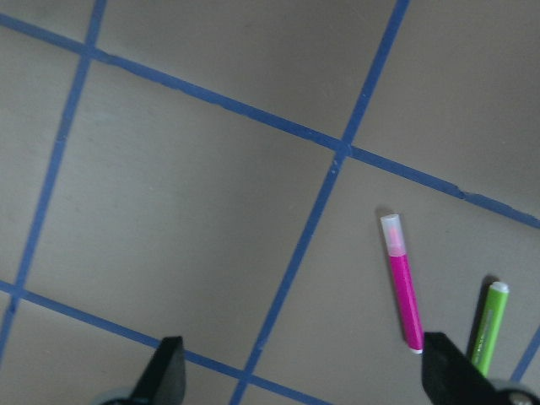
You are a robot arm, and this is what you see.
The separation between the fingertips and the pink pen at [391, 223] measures 21.4 centimeters.
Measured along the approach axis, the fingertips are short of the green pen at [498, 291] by 18.3 centimeters.
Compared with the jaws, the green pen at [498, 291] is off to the right.
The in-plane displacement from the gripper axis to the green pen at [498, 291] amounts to 18.8 centimeters right and 4.1 centimeters down.
